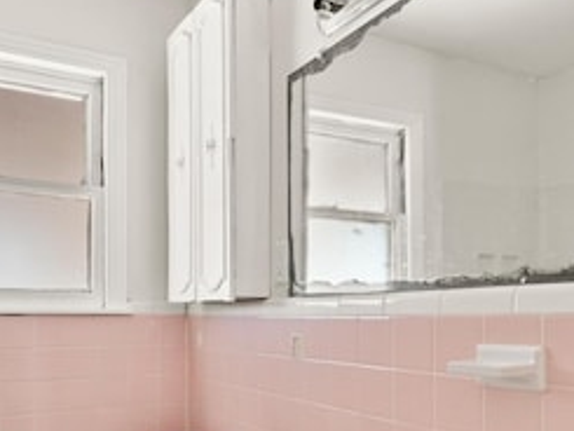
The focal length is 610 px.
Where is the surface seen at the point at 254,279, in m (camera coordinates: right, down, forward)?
(-0.10, 0.20, 1.74)

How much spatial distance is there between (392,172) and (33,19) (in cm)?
143

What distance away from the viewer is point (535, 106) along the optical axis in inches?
44.3

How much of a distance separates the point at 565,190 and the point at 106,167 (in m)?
1.60

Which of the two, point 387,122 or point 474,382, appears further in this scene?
point 387,122

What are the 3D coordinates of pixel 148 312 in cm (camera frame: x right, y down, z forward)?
(-52, 37, 217)

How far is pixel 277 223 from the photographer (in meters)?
1.79

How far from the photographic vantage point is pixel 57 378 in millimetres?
1943

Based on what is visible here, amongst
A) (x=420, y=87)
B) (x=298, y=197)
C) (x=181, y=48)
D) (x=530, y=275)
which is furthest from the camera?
(x=181, y=48)

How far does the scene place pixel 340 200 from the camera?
1561mm

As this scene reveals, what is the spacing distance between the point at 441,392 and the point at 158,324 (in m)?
1.27

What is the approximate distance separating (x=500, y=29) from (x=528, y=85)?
0.13m

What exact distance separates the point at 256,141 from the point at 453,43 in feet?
2.22

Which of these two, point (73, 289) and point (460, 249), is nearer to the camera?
point (460, 249)

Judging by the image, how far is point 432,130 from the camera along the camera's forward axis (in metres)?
1.31

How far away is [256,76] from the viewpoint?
72.3 inches

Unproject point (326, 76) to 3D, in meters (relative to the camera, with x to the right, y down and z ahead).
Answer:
(0.09, -0.34, 1.65)

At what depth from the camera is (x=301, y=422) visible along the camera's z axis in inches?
61.2

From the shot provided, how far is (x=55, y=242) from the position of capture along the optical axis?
2.13 m

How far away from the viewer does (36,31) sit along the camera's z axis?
6.99 ft

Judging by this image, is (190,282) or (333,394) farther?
(190,282)

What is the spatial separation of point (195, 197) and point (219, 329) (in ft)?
1.46

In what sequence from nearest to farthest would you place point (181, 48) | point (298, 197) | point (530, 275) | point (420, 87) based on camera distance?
point (530, 275) → point (420, 87) → point (298, 197) → point (181, 48)
